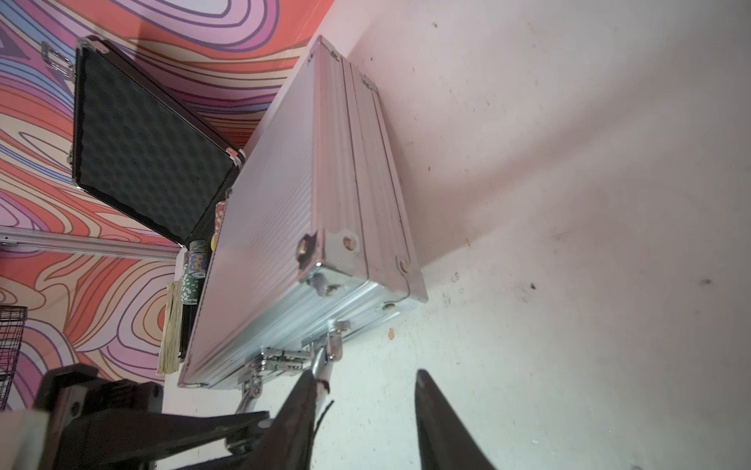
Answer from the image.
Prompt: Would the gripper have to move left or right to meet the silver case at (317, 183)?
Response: Left.

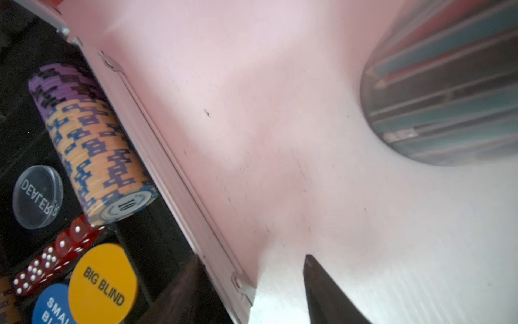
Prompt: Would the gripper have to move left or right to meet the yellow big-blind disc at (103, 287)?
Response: Left.

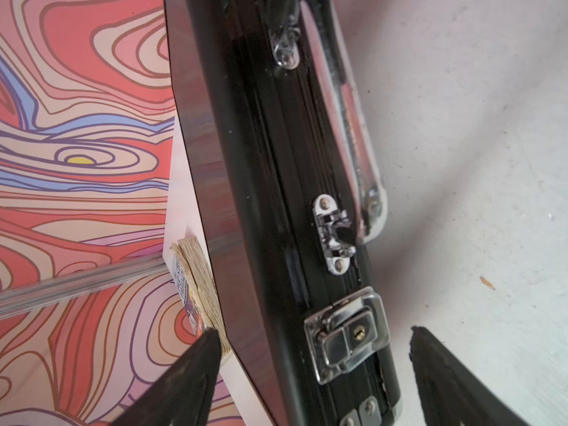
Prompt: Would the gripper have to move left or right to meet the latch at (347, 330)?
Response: Right.

